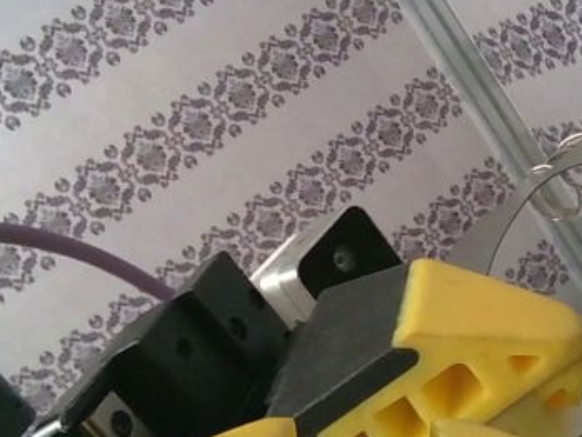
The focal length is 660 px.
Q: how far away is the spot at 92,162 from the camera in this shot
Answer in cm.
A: ~71.2 centimetres.
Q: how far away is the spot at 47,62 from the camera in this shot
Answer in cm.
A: ~69.8 centimetres.
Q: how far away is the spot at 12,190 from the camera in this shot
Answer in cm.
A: ~69.7 centimetres.
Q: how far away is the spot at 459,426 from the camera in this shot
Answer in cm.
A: ~8.5 centimetres.
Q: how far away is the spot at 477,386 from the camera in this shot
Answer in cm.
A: ~12.8 centimetres.
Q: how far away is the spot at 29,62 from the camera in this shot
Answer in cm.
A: ~69.4 centimetres.
